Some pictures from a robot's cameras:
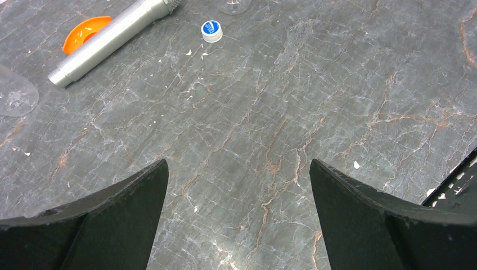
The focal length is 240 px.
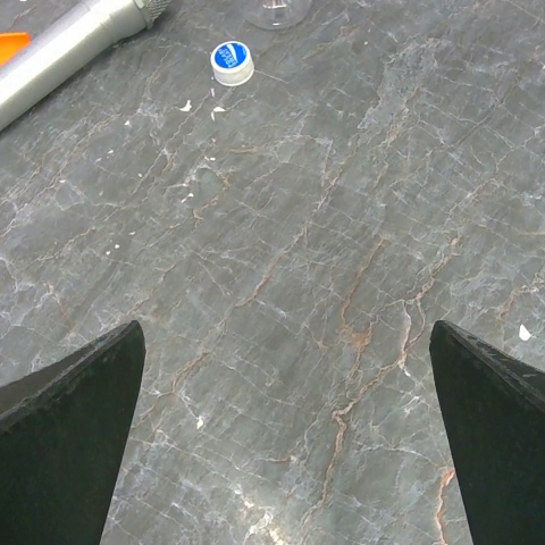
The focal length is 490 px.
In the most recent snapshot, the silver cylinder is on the left.
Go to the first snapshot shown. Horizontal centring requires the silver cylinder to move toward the right.
